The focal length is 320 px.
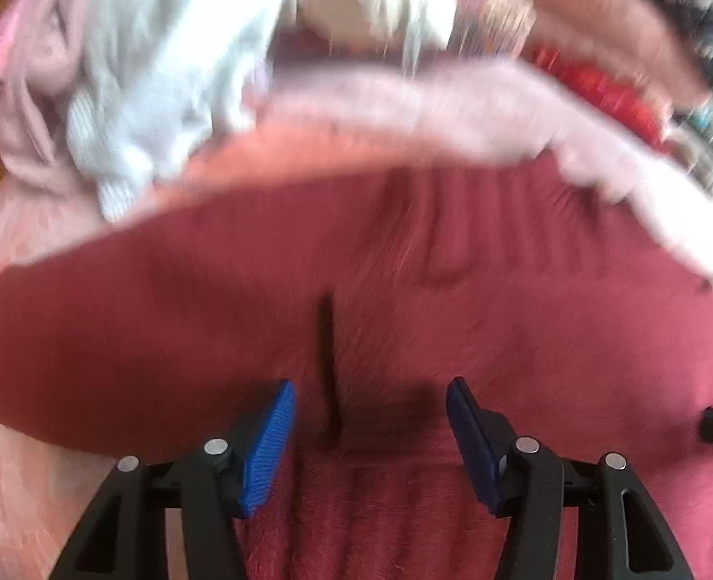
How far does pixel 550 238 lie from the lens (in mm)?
174

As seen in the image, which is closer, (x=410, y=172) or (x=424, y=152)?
(x=410, y=172)

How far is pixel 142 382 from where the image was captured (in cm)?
12.5

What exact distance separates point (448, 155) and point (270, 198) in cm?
13.5

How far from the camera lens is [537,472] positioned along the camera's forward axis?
5.9 cm

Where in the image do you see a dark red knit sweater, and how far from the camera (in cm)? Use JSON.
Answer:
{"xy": [526, 353], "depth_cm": 13.5}

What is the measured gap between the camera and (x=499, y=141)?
24.0cm

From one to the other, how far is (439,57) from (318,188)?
23.5 cm

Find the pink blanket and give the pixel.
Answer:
(17,466)

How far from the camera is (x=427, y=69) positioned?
1.033ft

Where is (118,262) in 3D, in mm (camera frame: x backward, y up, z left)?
(-160, 19, 151)

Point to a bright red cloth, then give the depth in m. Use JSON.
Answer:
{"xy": [600, 87], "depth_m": 0.329}

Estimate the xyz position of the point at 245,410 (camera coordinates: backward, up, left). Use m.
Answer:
(-0.121, -0.050, 0.047)

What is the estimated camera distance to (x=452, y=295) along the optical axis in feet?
0.482

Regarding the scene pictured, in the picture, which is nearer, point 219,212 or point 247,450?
point 247,450

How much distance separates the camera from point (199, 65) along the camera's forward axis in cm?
13.9

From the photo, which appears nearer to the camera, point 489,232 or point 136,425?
point 136,425

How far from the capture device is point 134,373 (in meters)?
0.126

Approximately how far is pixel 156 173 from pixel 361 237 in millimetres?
168

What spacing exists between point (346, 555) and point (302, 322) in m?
0.101
